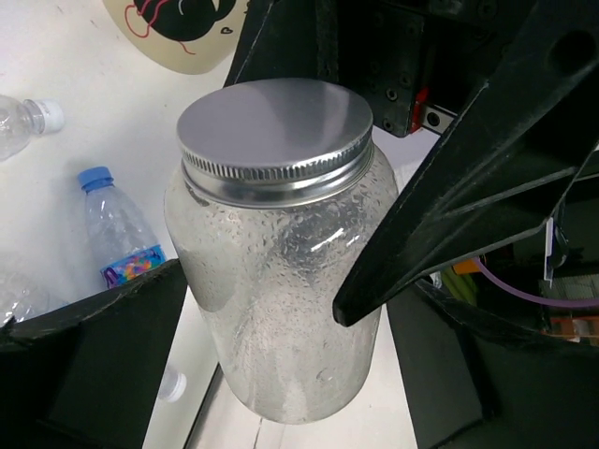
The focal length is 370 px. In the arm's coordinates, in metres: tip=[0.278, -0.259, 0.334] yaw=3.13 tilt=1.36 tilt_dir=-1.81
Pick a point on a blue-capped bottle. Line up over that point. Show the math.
Blue-capped bottle: at (124, 242)
Spot straight below the gripper: (284, 269)
Error right in the image ~ 0.034 m, after correcting for the viewing angle (in raw pixels, the point is left of the landing spot)
Error up in the image ~ 0.084 m
Image right, in the arm's axes = (cos(yaw), sin(yaw)) = (cos(3.13), sin(3.13)) = (-1.000, 0.012)
Image up, in the arm's axes = (-sin(yaw), cos(yaw)) = (-0.012, -1.000)
Move = error right * image right + error up * image up = 0.034 * (-1.000, 0.012) + 0.084 * (-0.012, -1.000) = (-0.035, -0.084) m
New position = tip + move = (0.278, -0.259) + (-0.035, -0.084) = (0.243, -0.343) m
Length of the move = sqrt((-0.035)**2 + (-0.084)**2) = 0.091 m
Lined up before moving (within 0.02 m)? 0.091 >= 0.02, so no
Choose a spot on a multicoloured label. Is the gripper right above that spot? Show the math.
Multicoloured label: at (117, 273)
Spot straight below the gripper: (284, 269)
Error right in the image ~ 0.032 m, after correcting for the viewing angle (in raw pixels, the point is left of the landing spot)
Error up in the image ~ 0.051 m
Image right, in the arm's axes = (cos(yaw), sin(yaw)) = (cos(3.13), sin(3.13)) = (-1.000, 0.012)
Image up, in the arm's axes = (-sin(yaw), cos(yaw)) = (-0.012, -1.000)
Move = error right * image right + error up * image up = 0.032 * (-1.000, 0.012) + 0.051 * (-0.012, -1.000) = (-0.033, -0.051) m
New position = tip + move = (0.278, -0.259) + (-0.033, -0.051) = (0.245, -0.310) m
Length of the move = sqrt((-0.033)**2 + (-0.051)**2) = 0.061 m
Lined up (within 0.02 m)? 0.061 >= 0.02, so no
